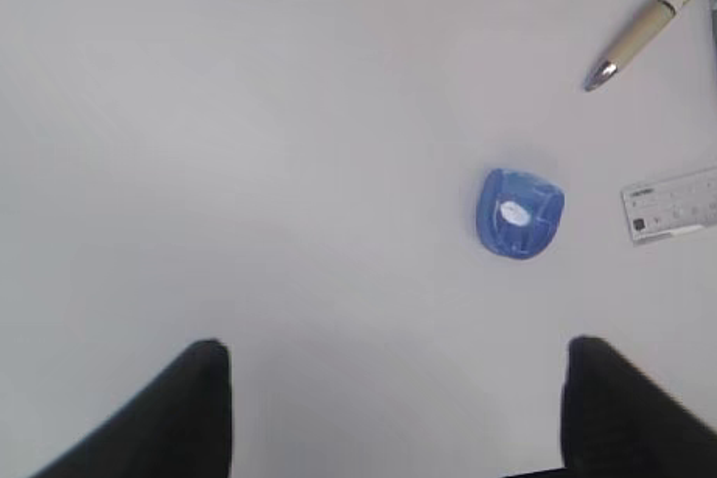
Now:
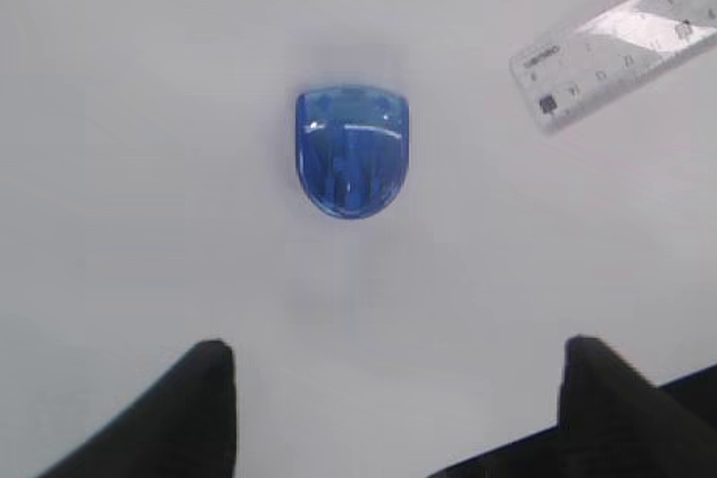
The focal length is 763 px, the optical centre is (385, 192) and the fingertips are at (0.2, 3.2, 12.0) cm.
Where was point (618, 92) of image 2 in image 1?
[684, 229]
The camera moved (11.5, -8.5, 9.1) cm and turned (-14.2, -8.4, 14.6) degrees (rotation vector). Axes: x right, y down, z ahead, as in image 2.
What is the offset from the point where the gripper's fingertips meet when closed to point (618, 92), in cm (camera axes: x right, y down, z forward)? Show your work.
Same point in image 1: (684, 229)
Lens distortion: small
Without the rotation = (684, 229) rotated by (14.2, 8.4, -14.6) degrees = (808, -66)
Parallax in x = 808 - 618 = 190 px
Pixels from centre = 808 - 385 = 423 px
Depth = (focal length * move right - pixels from centre * move ahead) / parallax = (763 * 11.5 - 423 * 9.1) / 190 = (8774.5 - 3849.3) / 190 = 4925.2 / 190 = 25.9 cm
Right of the camera = (x - centre x) * depth / focal length = (618 - 385) * 25.9 / 763 = 7.9 cm
Down from the camera = (y - centre y) * depth / focal length = (92 - 192) * 25.9 / 763 = -3.4 cm
Offset = (right, down, depth) - fingertips = (7.9, -3.4, 25.9) - (0.2, 3.2, 12.0) = (7.7, -6.6, 13.9) cm
Would the fingertips close on that exact spot? no
